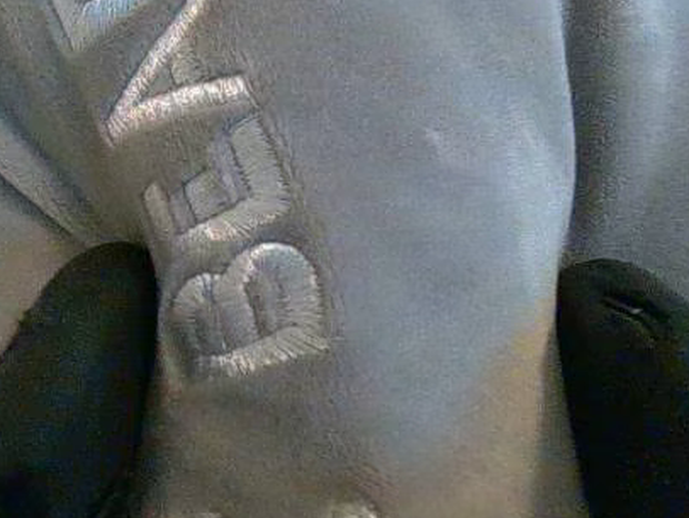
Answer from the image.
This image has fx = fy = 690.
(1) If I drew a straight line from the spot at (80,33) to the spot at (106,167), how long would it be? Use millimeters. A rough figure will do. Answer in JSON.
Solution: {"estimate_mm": 17}
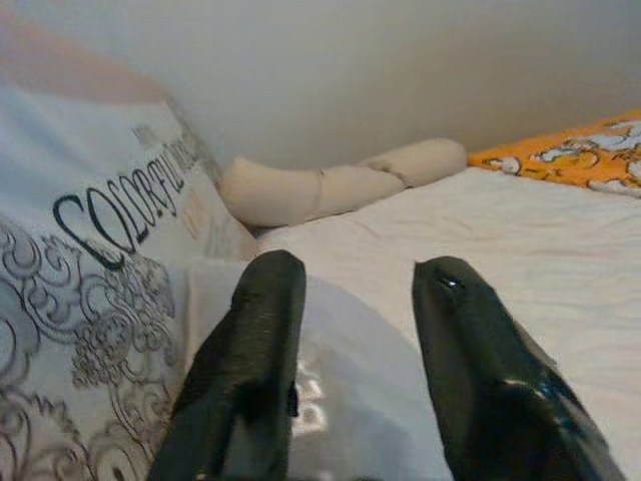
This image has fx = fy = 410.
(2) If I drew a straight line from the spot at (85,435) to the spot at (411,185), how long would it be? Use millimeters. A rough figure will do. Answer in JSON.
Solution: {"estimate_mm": 1047}
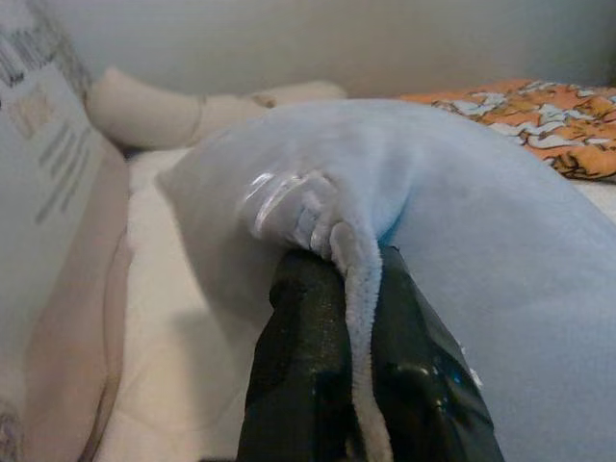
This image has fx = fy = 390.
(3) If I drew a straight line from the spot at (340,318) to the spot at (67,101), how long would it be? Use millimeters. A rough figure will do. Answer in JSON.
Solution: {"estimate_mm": 802}
